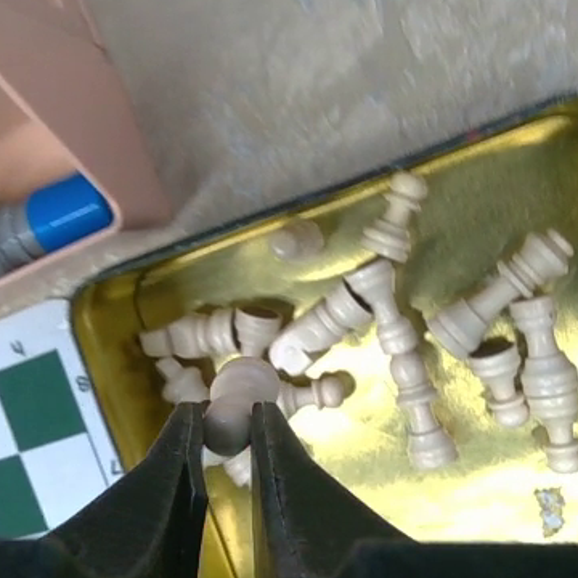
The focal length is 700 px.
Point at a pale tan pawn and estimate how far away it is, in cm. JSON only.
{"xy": [551, 384], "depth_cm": 21.6}
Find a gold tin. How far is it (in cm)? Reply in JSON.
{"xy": [546, 170], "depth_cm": 21.9}
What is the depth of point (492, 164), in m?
0.223
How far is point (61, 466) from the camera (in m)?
0.299
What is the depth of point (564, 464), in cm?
22.0
